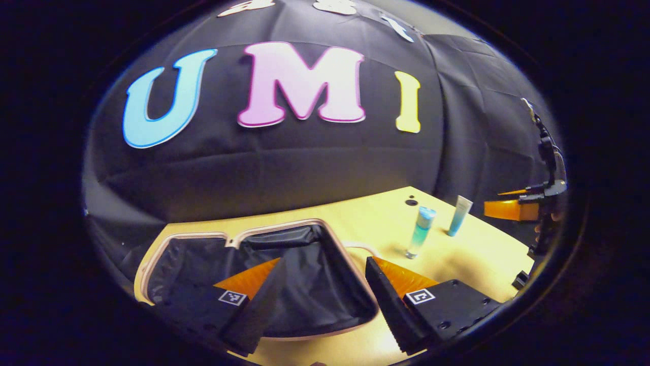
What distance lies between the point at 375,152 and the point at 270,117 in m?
0.368

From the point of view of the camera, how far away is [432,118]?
600mm

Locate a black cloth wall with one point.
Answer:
[284, 162]

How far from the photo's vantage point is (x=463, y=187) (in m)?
0.711

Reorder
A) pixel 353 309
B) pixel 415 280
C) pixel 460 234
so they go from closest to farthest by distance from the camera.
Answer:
pixel 415 280, pixel 353 309, pixel 460 234

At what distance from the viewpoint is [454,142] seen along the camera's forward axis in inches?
26.63

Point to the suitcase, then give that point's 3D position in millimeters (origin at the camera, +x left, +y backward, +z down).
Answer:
(325, 226), at (7, -365, 103)

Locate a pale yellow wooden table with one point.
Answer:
(472, 254)

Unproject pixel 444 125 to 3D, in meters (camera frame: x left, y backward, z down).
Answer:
(-0.618, -0.660, -0.367)

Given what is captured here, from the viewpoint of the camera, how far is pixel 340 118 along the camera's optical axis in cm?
43.4

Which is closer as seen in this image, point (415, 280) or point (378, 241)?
point (415, 280)

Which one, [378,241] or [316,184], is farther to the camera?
[316,184]

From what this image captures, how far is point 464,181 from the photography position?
2.298 feet

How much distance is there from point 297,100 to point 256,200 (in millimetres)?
354

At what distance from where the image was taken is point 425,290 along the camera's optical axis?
2.48 inches

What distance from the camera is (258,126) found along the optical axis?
0.360 meters

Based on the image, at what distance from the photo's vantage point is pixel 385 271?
0.343ft

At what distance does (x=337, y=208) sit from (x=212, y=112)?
52.7 cm

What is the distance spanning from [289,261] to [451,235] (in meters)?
0.461

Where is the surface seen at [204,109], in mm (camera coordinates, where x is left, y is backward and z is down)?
(309, -276, -217)
